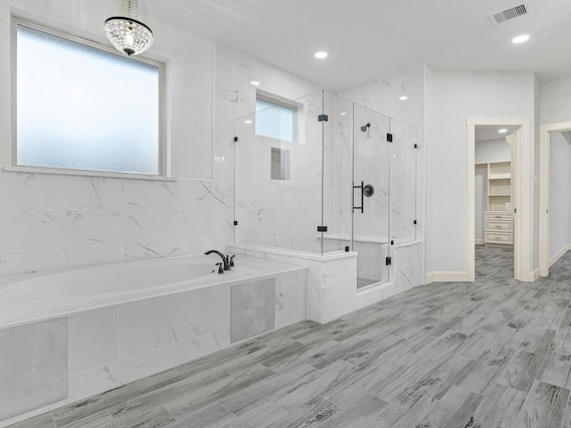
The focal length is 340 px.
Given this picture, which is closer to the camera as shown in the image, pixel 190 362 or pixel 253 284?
pixel 190 362

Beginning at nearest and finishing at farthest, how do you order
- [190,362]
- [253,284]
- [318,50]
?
[190,362], [253,284], [318,50]

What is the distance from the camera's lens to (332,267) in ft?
9.56

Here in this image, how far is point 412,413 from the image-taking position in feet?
5.22

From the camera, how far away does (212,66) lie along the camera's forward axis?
3507mm

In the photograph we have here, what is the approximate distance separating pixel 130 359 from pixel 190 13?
2.83m

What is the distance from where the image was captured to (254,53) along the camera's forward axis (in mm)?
3833

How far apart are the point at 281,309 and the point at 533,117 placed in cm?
414

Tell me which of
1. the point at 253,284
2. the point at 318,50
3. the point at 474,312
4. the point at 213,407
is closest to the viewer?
the point at 213,407

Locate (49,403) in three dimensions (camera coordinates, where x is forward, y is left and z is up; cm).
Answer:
(161, 112, -90)

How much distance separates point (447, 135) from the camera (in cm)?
440

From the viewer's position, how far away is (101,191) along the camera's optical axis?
2796 millimetres

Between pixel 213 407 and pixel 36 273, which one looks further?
pixel 36 273

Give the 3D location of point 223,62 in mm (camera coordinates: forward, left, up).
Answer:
(3602, 659, 1617)

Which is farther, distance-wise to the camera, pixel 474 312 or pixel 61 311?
pixel 474 312

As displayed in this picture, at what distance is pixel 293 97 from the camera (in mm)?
4386

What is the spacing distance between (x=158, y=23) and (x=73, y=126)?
123cm

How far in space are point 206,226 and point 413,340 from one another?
2172mm

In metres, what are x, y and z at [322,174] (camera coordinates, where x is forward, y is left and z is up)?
(3.11, -0.34, 0.37)

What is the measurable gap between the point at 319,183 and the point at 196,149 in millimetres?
1293

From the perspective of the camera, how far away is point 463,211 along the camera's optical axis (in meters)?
4.35

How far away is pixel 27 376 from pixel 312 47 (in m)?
3.66

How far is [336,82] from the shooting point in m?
4.81
